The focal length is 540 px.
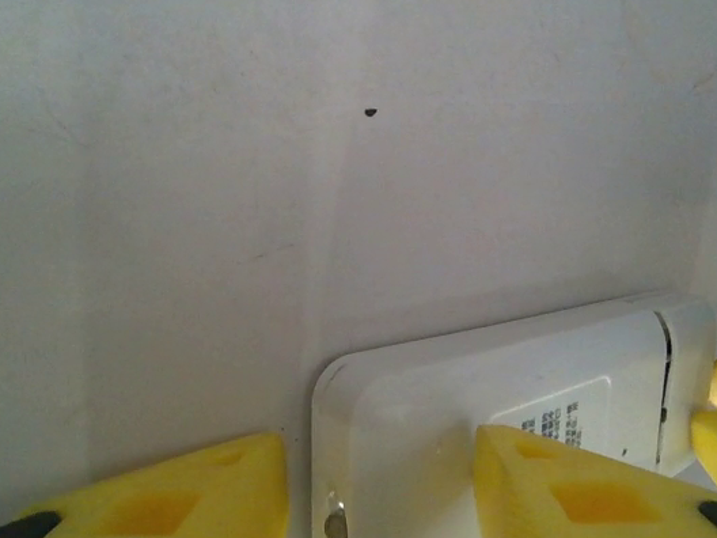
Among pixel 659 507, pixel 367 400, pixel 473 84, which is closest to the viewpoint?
pixel 659 507

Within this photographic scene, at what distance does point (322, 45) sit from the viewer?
8.8 centimetres

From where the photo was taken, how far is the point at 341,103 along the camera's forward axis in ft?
0.301

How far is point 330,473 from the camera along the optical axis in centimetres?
9.0

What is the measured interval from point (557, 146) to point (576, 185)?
13 millimetres

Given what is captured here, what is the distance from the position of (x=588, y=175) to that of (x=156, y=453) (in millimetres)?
117

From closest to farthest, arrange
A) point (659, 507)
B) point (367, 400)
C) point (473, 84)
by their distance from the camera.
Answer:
1. point (659, 507)
2. point (367, 400)
3. point (473, 84)

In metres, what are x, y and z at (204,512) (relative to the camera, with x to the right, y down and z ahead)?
(-0.018, 0.029, 0.065)

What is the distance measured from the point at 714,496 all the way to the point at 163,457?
76mm

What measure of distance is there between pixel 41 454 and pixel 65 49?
0.054 metres

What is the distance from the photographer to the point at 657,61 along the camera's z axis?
5.82 inches

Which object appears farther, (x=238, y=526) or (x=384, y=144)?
(x=384, y=144)

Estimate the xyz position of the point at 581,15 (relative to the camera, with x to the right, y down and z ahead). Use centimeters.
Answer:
(5.4, -6.1, 12.6)

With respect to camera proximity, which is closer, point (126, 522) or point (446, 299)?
point (126, 522)

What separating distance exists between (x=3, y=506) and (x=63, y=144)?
4.8 cm

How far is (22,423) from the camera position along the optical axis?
71 millimetres

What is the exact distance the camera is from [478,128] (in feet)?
0.365

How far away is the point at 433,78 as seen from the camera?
0.103 metres

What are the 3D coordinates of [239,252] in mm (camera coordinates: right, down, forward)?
(-19, -3, 85)

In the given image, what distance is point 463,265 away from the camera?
11.4 centimetres

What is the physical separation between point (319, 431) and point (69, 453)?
3.8cm

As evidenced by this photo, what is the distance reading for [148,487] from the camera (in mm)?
72

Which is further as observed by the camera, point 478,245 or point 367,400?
point 478,245
